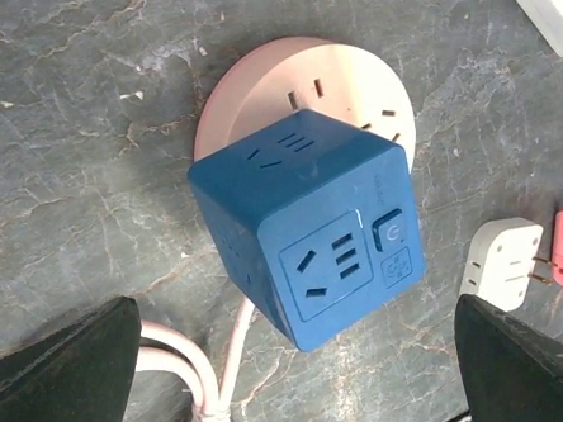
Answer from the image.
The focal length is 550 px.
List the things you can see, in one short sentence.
I can see a blue cube-shaped power socket, a round pink socket, a pale pink cable, a small white adapter, part of a pink item with metal prongs, a white edge in the corner and two dark gripper fingers.
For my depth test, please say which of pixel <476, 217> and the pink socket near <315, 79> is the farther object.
pixel <476, 217>
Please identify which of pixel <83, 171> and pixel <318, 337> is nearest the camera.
pixel <318, 337>
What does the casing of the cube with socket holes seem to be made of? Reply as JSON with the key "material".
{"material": "plastic"}
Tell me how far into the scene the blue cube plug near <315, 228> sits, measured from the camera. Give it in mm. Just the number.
173
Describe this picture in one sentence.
A blue cube-shaped power socket sits over a round pink socket on a grey marbled surface, with a cable and small adapters nearby and dark gripper fingers at the bottom.
